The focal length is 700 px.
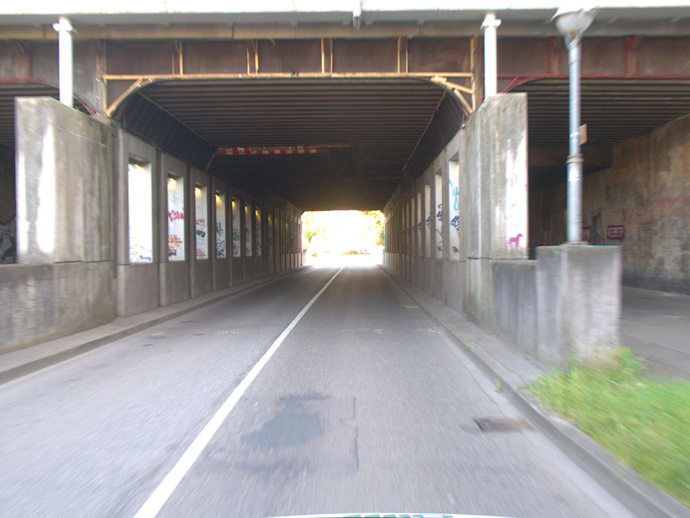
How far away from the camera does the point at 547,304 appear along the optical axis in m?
8.23

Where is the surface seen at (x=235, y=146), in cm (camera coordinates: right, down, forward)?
(-363, -357, 2327)

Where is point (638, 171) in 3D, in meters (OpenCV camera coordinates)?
(9.05, -2.58, 21.25)

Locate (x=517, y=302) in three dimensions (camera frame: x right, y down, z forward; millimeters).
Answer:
(2440, 585, 9820)

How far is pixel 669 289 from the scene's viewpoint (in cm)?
1922

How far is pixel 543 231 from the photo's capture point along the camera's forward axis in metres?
32.1

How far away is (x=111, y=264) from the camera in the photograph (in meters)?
14.0

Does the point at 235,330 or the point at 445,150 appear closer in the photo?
the point at 235,330

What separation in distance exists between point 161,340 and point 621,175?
16.4 m

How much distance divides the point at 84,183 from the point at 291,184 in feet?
74.7

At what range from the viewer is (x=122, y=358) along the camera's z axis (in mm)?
10546

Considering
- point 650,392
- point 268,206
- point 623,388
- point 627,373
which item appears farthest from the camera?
point 268,206

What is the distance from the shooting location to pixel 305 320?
15080 mm

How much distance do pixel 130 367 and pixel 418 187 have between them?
1762 cm

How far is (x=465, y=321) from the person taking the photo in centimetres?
1348

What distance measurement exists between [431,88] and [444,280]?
5132 millimetres

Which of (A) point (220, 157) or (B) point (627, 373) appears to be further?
(A) point (220, 157)

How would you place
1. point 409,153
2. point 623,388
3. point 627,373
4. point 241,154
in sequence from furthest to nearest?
point 409,153 > point 241,154 > point 627,373 > point 623,388

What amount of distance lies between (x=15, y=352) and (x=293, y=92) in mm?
8232

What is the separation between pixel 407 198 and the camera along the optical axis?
31.8m

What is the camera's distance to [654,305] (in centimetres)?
1513

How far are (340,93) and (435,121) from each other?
3782mm

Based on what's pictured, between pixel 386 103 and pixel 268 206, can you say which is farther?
pixel 268 206
